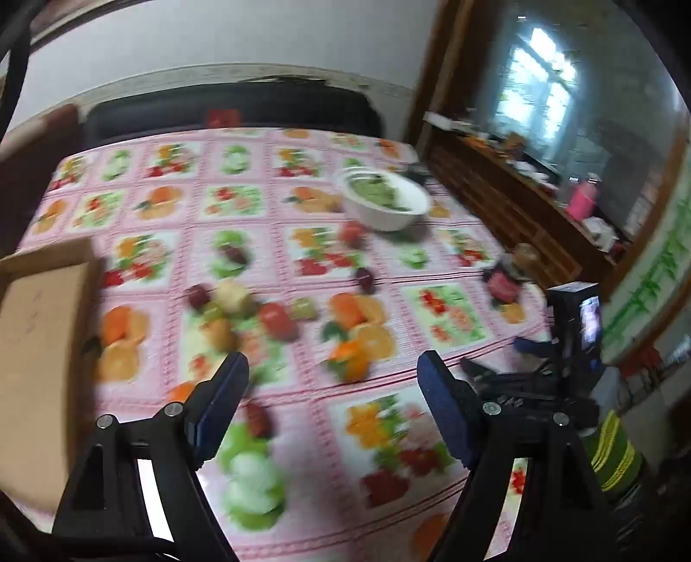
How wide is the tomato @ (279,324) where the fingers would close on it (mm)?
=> About 26 millimetres.
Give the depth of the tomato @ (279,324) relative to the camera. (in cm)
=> The tomato @ (279,324) sits about 24 centimetres away.
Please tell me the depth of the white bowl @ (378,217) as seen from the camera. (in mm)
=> Around 336 millimetres.
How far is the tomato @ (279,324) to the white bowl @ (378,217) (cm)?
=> About 19 centimetres, straight-line.
